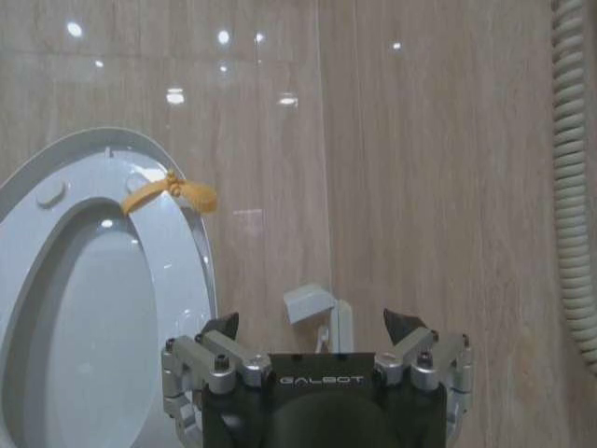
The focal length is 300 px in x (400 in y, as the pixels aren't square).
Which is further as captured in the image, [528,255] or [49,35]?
[49,35]

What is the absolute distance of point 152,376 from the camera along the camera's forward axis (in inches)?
19.23

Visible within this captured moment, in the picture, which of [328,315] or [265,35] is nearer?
[328,315]

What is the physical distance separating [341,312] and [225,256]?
12.16 inches

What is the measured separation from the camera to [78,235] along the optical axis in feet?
1.63

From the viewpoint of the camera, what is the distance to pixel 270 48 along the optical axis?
0.83 metres

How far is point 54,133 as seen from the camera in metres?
0.71

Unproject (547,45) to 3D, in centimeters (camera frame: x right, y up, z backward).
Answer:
(19.4, 10.7, -23.6)

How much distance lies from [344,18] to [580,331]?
0.63 m

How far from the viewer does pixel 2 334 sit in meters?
0.42

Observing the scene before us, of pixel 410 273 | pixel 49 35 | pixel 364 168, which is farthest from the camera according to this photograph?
pixel 49 35

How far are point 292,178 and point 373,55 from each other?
330 millimetres

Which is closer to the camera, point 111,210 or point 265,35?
point 111,210

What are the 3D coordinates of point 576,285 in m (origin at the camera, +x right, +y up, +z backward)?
(0.200, -0.031, -0.217)

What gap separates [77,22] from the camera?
29.36 inches

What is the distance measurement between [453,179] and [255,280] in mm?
520

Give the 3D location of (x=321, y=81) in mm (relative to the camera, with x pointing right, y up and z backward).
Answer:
(57, 302, -836)

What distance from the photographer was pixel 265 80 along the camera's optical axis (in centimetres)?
81.7

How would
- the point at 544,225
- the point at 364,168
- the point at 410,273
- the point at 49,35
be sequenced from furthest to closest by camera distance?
1. the point at 49,35
2. the point at 364,168
3. the point at 410,273
4. the point at 544,225

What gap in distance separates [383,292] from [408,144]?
0.19m

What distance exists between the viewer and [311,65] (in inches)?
33.08

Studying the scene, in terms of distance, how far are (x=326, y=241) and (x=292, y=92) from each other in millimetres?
316

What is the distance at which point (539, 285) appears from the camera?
0.24m
